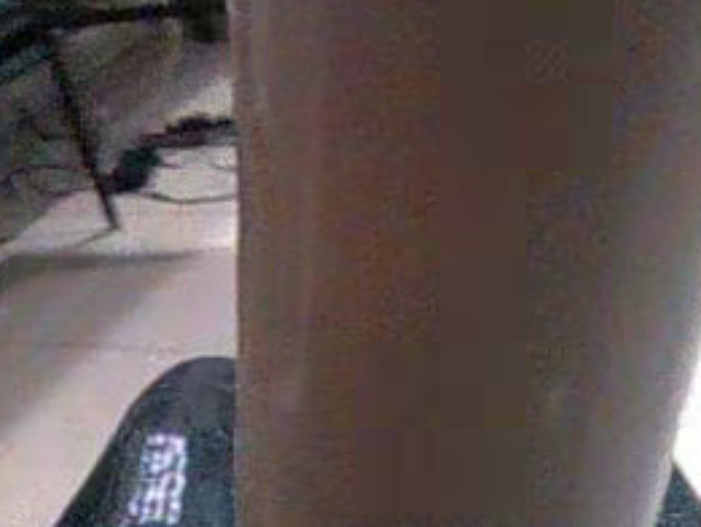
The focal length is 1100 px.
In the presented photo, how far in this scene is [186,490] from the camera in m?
0.067

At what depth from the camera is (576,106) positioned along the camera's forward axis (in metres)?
0.058

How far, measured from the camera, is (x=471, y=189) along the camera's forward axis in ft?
0.195

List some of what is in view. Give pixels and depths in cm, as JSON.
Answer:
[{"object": "pale broom handle", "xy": [484, 192], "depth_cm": 5.9}]

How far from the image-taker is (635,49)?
0.188 feet

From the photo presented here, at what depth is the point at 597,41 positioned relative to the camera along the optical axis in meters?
0.057

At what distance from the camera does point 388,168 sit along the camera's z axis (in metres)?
0.060

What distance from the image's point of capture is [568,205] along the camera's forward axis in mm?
60

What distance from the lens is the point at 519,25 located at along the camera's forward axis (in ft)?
0.184
